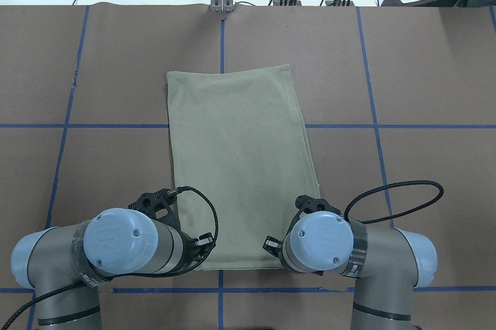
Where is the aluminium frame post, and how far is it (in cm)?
(221, 0), 99.1 cm
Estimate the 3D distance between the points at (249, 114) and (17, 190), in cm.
59.5
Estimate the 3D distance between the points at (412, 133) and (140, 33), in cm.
79.1
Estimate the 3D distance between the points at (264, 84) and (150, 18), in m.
0.400
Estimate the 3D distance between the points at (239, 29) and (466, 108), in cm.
66.0
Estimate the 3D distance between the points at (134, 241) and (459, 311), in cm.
73.3
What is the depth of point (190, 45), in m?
0.985
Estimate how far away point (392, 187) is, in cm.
84.0
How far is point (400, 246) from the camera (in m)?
0.468
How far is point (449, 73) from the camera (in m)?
0.971
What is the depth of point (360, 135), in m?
0.896
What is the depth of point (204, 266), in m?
0.773
